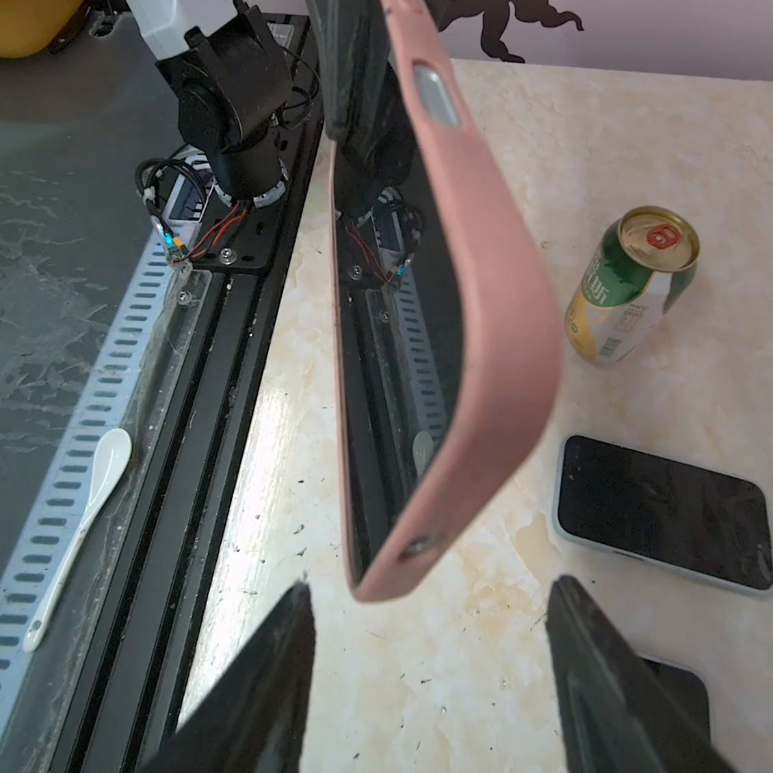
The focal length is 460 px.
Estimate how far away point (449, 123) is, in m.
0.065
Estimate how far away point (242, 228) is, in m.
0.432
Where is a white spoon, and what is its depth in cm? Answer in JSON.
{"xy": [113, 446], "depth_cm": 32.5}
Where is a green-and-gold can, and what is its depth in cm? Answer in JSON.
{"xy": [637, 275], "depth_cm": 30.1}
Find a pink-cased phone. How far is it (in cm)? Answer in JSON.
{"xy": [510, 306], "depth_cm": 4.4}
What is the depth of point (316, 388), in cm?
37.0
